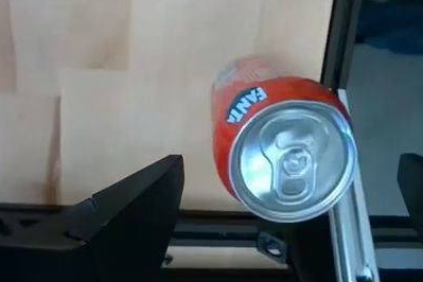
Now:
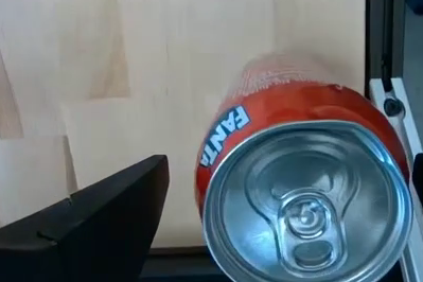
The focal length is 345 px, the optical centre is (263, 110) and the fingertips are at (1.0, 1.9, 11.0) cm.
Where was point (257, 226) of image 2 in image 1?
[262, 166]
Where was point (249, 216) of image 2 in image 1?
[258, 159]
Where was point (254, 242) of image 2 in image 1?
[258, 178]
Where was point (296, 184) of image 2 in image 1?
[291, 140]
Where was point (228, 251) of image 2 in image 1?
[240, 184]
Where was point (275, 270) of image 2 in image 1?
[268, 199]
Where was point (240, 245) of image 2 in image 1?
[248, 180]
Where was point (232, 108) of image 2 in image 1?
[252, 88]
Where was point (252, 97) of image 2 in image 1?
[267, 82]
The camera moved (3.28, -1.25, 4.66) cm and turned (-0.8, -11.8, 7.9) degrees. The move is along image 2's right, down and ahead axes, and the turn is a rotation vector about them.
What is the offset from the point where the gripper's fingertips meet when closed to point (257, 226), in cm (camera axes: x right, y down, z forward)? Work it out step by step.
Same point in image 1: (262, 166)
Lens distortion: small
Without the rotation = (262, 166) rotated by (0.8, 11.8, -7.9) degrees = (341, 157)
Parallax in x = 341 − 257 = 84 px
Pixels from centre = 341 − 263 = 78 px
Depth = (focal length × move right − pixels from centre × move ahead) ÷ parallax = (345 × 3.28 − 78 × 4.66) ÷ 84 = (1131.6 − 363.48) ÷ 84 = 768.12 ÷ 84 = 9.1 cm
Right of the camera = (x − centre x) × depth ÷ focal length = (257 − 263) × 9.1 ÷ 345 = -0.2 cm
Down from the camera = (y − centre y) × depth ÷ focal length = (226 − 110) × 9.1 ÷ 345 = 3.1 cm
Offset = (right, down, depth) − fingertips = (-0.2, 3.1, 9.1) − (1.0, 1.9, 11.0) = (-1.2, 1.2, -1.9) cm
Is that point where the fingertips would close? yes
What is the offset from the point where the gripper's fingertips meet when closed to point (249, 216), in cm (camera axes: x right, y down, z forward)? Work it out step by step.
Same point in image 1: (258, 159)
Lens distortion: small
Without the rotation = (258, 159) rotated by (0.8, 11.8, -7.9) degrees = (336, 150)
Parallax in x = 336 − 249 = 87 px
Pixels from centre = 336 − 263 = 73 px
Depth = (focal length × move right − pixels from centre × move ahead) ÷ parallax = (345 × 3.28 − 73 × 4.66) ÷ 87 = (1131.6 − 340.18) ÷ 87 = 791.42 ÷ 87 = 9.1 cm
Right of the camera = (x − centre x) × depth ÷ focal length = (249 − 263) × 9.1 ÷ 345 = -0.4 cm
Down from the camera = (y − centre y) × depth ÷ focal length = (216 − 110) × 9.1 ÷ 345 = 2.8 cm
Offset = (right, down, depth) − fingertips = (-0.4, 2.8, 9.1) − (1.0, 1.9, 11.0) = (-1.4, 0.9, -1.9) cm
Is that point where the fingertips would close? yes
